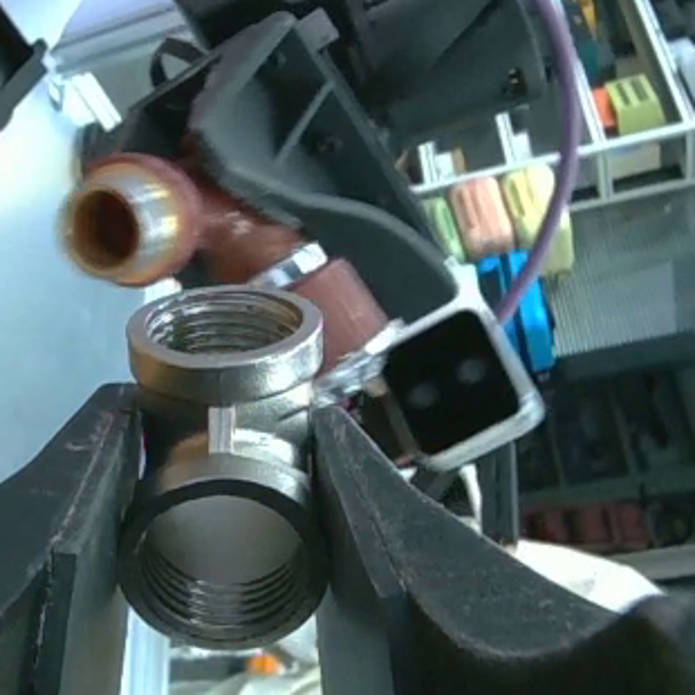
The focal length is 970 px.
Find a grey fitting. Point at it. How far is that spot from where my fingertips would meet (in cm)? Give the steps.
Where the fingertips would meet: pixel (223, 392), depth ≈ 14.9 cm
Grey fitting: pixel (220, 532), depth ≈ 11.4 cm
Ahead = object depth - fingertip depth = 11.4 - 14.9 = -3.5 cm
Right of the fingertips ≈ 0.0 cm
Down from the fingertips ≈ 1.2 cm
Distance = sqrt(ahead^2 + right^2 + down^2) = sqrt((-3.5)^2 + 0.0^2 + 1.2^2) = 3.7 cm
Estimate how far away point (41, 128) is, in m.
0.871
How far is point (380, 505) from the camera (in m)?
0.092
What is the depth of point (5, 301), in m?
0.748
